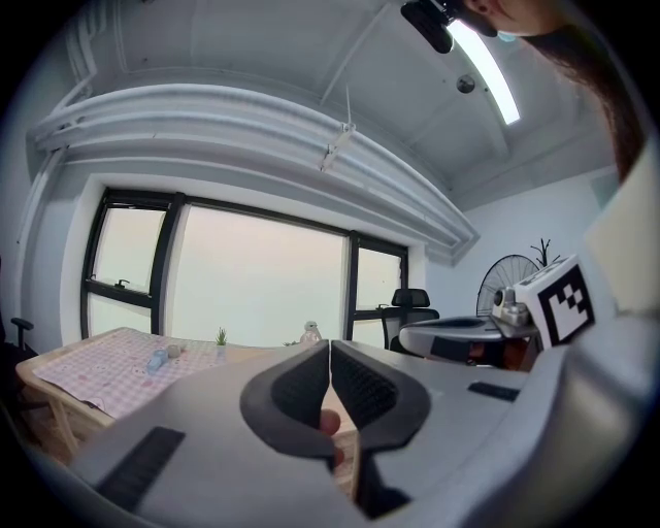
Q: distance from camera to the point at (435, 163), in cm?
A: about 213.3 centimeters
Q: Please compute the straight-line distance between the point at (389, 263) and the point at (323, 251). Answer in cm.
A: about 92.5 centimeters
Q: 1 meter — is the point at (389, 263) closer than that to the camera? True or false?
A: false
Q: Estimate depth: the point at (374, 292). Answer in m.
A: about 1.776 meters
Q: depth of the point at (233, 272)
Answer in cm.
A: about 117.3 centimeters
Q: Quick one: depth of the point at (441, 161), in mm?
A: about 2054 millimeters
